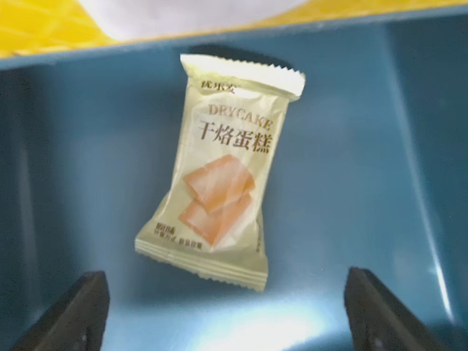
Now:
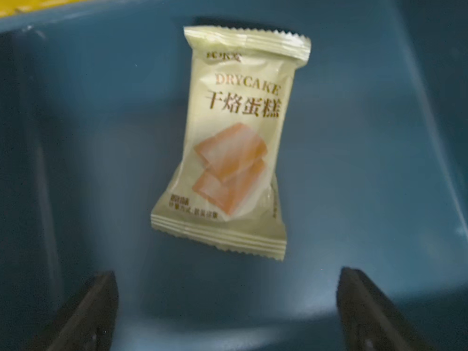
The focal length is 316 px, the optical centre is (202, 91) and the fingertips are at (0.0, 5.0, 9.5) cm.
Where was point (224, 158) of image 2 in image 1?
[212, 190]
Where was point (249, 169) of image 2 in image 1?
[236, 202]
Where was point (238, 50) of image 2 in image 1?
[233, 82]
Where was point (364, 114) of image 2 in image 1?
[348, 148]
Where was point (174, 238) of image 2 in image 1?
[156, 262]
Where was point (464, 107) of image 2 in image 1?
[442, 153]
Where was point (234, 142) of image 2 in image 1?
[223, 174]
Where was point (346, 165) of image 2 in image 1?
[327, 196]
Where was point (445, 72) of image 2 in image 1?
[427, 116]
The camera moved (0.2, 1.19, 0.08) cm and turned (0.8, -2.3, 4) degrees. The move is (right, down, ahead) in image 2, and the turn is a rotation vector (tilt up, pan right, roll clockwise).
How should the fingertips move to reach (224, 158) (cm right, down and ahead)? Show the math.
Match in image 1: (212, 190)
Lens distortion: small, but non-square pixels can throw off triangulation
Depth by eye ≈ 14.9 cm
Right of the camera ≈ 1.1 cm
Down from the camera ≈ 3.0 cm
Offset = (right, down, depth) - fingertips = (1.1, 3.0, 14.9) - (0.0, 5.0, 9.5) = (1.1, -2.0, 5.4) cm
Between the fingers? no
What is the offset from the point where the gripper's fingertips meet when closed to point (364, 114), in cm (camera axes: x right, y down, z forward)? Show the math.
Match in image 1: (348, 148)
Lens distortion: small, but non-square pixels can throw off triangulation
Depth by eye ≈ 16.4 cm
Right of the camera = (x - centre x) × depth / focal length = (364 - 202) × 16.4 / 316 = 8.4 cm
Down from the camera = (y - centre y) × depth / focal length = (114 - 91) × 16.4 / 316 = 1.2 cm
Offset = (right, down, depth) - fingertips = (8.4, 1.2, 16.4) - (0.0, 5.0, 9.5) = (8.4, -3.8, 6.9) cm
Between the fingers? no
